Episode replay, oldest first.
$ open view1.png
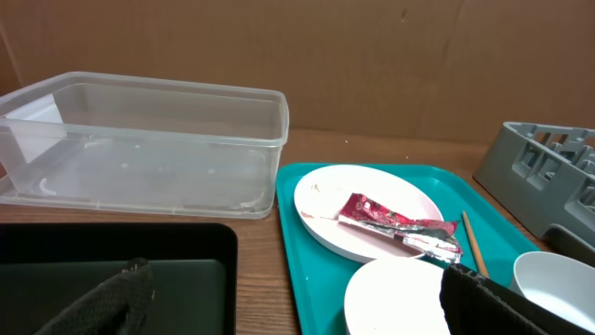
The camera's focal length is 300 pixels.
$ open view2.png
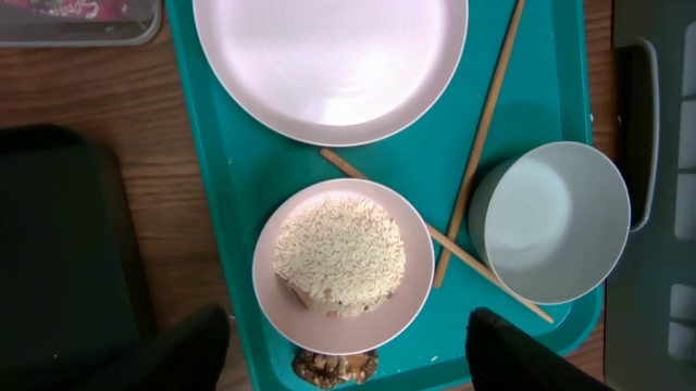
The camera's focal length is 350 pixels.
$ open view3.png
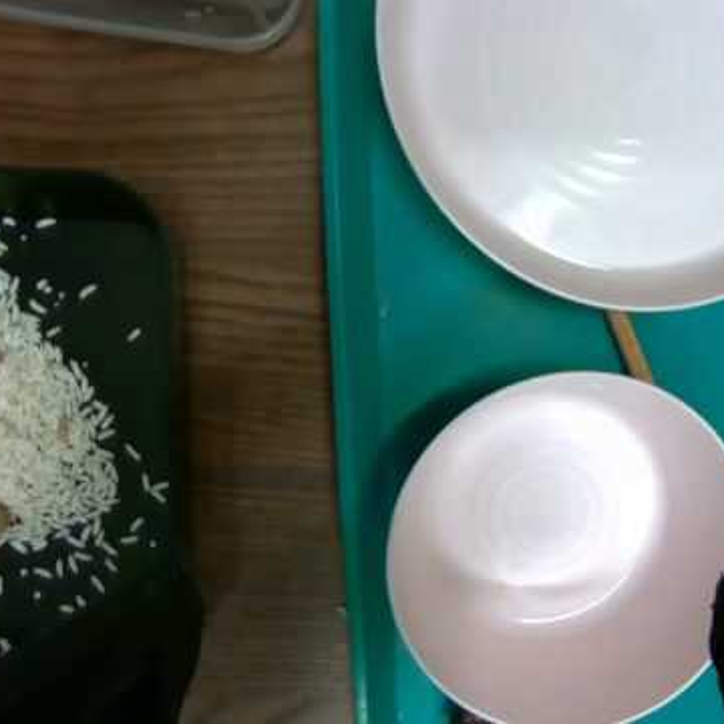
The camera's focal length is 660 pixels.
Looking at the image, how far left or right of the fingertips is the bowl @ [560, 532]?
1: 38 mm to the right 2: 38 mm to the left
1
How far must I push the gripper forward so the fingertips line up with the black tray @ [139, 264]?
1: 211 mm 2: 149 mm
2
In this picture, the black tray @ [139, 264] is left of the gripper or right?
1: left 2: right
1
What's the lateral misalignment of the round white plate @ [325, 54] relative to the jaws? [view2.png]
17 mm to the left
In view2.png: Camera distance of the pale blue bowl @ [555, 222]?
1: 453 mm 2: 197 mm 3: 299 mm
3
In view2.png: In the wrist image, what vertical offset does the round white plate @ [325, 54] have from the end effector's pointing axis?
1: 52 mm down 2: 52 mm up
2
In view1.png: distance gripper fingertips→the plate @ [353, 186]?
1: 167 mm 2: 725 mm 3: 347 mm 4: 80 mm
3
